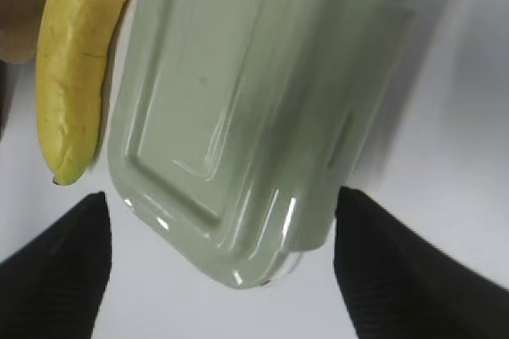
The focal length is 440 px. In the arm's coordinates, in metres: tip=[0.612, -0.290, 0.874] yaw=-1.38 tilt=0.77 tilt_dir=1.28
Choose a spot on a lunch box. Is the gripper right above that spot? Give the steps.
Lunch box: pixel (242, 92)
Spot straight below the gripper: (286, 197)
Offset right in the picture ~ -0.015 m
Offset up in the picture ~ 0.035 m
Picture right, in the arm's axes = (cos(yaw), sin(yaw)) = (cos(-1.38), sin(-1.38)) = (0.190, -0.982)
Picture up, in the arm's axes = (-sin(yaw), cos(yaw)) = (0.982, 0.190)
Move = offset right * picture right + offset up * picture up = -0.015 * (0.190, -0.982) + 0.035 * (0.982, 0.190) = (0.032, 0.021) m
Goal = tip + move = (0.612, -0.290) + (0.032, 0.021) = (0.644, -0.269) m
Distance to move = sqrt(0.032**2 + 0.021**2) = 0.038 m
Lined up (within 0.02 m)? 0.038 >= 0.02, so no
